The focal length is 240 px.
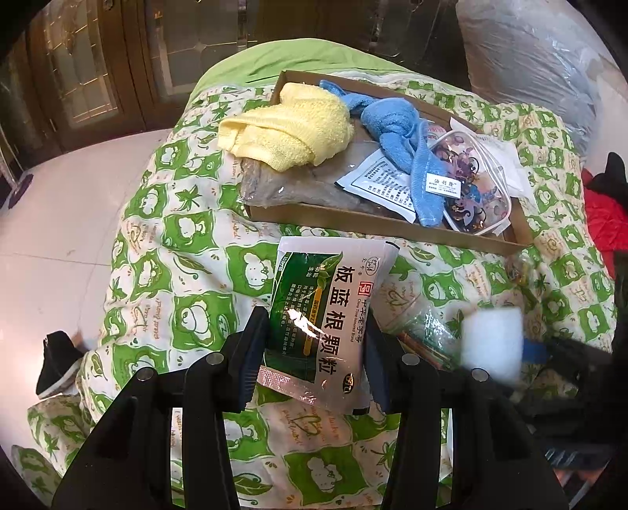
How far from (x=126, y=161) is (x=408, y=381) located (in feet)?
4.14

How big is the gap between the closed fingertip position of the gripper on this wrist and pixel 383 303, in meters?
0.06

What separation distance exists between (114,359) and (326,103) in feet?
0.71

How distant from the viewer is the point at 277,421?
120mm

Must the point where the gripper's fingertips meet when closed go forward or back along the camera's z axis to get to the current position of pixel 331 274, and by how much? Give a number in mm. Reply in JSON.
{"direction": "back", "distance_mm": 25}

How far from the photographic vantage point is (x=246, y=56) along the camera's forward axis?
0.944 feet

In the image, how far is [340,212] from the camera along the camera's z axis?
0.16m

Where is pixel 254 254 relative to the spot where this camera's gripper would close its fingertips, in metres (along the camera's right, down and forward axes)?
(-0.036, -0.036, 0.024)

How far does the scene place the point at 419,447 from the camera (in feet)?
0.13

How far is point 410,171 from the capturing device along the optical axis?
0.19 meters

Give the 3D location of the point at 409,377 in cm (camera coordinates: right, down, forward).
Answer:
(3.1, 3.9, 6.6)

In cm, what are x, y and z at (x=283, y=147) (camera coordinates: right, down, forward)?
(-1.6, -6.6, 13.6)

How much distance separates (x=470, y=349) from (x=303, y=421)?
119mm

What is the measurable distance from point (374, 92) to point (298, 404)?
334mm

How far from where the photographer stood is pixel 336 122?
148mm

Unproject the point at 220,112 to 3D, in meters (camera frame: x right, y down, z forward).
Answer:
(-0.106, -0.169, 0.236)

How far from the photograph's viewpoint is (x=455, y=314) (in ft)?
0.55

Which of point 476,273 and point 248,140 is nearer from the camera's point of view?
point 248,140

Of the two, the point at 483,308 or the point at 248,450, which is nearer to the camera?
the point at 248,450

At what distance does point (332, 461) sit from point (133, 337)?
5.56 inches

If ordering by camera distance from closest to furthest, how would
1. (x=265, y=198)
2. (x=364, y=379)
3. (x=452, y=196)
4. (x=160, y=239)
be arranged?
(x=364, y=379) → (x=265, y=198) → (x=160, y=239) → (x=452, y=196)

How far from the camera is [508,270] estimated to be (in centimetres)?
19.6

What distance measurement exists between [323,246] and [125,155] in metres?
1.26

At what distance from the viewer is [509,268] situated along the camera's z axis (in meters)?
0.20

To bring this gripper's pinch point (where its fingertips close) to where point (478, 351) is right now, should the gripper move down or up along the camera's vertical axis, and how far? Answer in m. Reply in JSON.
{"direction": "down", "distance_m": 0.028}

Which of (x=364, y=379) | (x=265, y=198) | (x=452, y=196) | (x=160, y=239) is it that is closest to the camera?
(x=364, y=379)

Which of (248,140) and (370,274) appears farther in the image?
(248,140)
